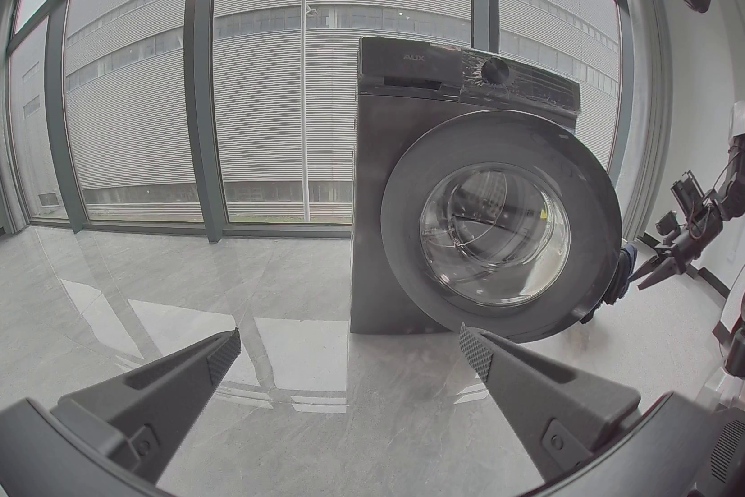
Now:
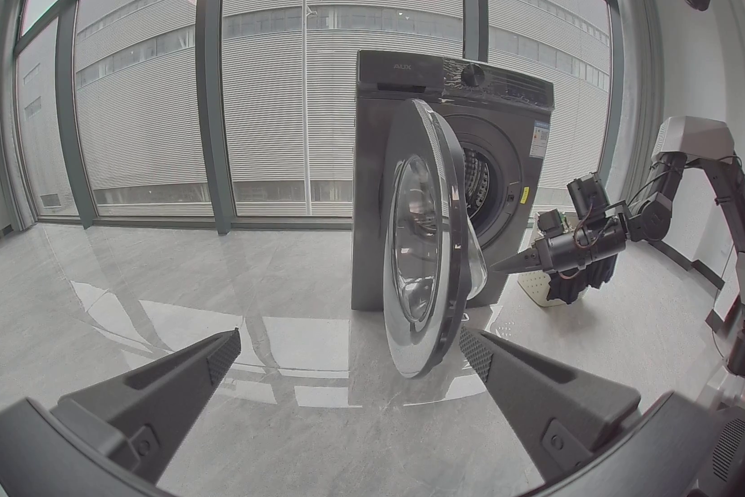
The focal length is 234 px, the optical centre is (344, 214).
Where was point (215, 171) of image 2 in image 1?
[204, 174]
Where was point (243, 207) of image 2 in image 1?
[239, 210]
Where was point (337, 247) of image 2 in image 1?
[335, 258]
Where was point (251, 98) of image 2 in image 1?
[246, 98]
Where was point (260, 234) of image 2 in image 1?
[254, 242]
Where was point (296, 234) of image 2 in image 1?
[292, 243]
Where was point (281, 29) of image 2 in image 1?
[280, 28]
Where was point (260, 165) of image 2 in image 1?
[254, 168]
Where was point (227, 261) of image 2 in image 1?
[218, 272]
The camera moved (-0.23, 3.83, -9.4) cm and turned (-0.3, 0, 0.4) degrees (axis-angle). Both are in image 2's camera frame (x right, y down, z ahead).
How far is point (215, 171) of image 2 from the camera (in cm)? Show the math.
In image 1: (204, 174)
Lens distortion: too large to triangulate
Estimated depth ≈ 123.7 cm
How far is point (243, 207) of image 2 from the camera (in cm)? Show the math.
In image 1: (239, 210)
Lens distortion: small
With the camera's turn undone = (239, 210) rotated by (0.3, 0, -0.4) degrees = (239, 210)
Disparity in x = 239 - 243 = -4 px, too small to triangulate
Estimated depth ≈ 148.4 cm
